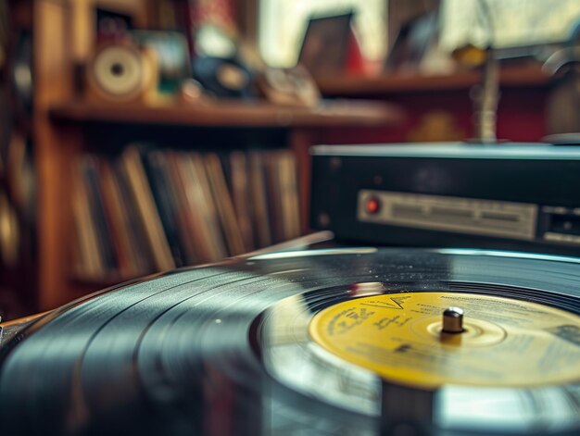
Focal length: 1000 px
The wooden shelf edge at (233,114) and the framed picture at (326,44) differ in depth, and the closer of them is the wooden shelf edge.
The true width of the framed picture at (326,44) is 0.13 m.
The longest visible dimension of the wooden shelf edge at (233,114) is 0.79 m.
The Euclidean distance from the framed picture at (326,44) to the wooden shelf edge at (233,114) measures 0.68 m.
